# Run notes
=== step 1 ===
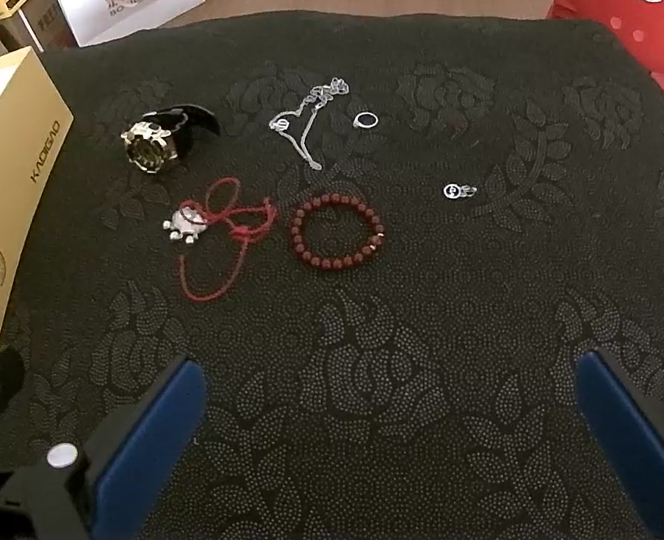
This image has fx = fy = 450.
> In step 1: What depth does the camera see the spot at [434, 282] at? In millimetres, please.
306
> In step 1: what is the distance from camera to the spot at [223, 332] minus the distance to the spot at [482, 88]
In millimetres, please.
-77
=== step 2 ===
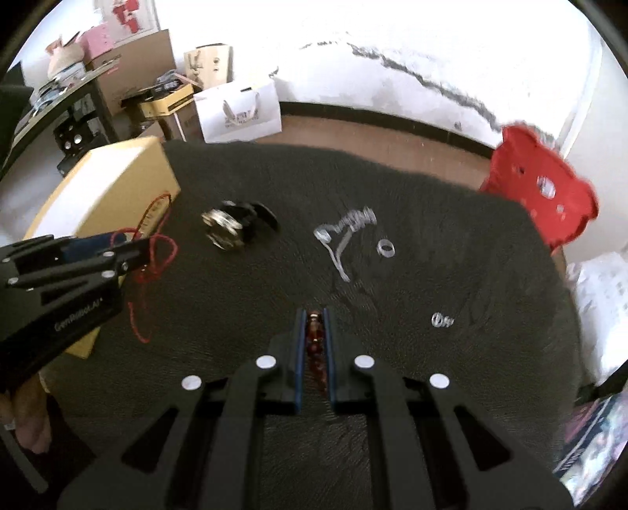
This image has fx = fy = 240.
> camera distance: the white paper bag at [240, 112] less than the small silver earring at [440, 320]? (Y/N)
N
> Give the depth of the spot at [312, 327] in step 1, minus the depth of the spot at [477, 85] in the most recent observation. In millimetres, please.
-568
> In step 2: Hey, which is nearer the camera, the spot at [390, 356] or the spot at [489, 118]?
spot at [390, 356]
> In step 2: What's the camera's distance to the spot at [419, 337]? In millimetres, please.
217
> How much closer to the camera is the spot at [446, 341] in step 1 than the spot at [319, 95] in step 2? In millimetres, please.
982
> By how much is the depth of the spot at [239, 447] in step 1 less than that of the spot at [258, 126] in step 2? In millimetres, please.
911
